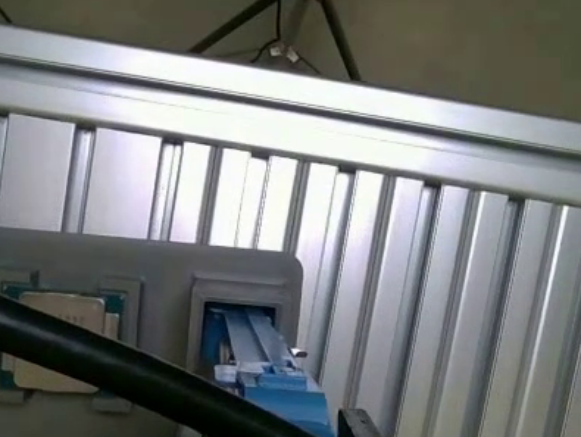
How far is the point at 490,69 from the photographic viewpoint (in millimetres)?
1199

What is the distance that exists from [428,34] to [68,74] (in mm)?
1040

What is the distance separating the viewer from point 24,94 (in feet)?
0.826

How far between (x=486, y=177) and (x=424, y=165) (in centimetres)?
2.9

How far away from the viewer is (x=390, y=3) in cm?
118.4

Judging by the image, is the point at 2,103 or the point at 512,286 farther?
the point at 512,286

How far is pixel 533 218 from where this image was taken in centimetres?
28.2

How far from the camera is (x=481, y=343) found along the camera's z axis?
0.918 feet

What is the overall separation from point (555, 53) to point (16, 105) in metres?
1.189

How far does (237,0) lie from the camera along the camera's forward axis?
3.754 ft

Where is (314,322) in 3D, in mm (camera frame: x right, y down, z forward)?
(11, 48, 267)

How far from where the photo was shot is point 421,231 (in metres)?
0.276

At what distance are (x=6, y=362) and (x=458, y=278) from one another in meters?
0.206

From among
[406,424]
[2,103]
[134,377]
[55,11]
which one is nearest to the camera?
[134,377]

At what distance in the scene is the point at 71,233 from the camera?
24.8cm

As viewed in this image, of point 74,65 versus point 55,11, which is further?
point 55,11

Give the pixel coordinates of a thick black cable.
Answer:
(56,345)

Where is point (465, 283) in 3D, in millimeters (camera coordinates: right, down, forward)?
(81, 31, 277)
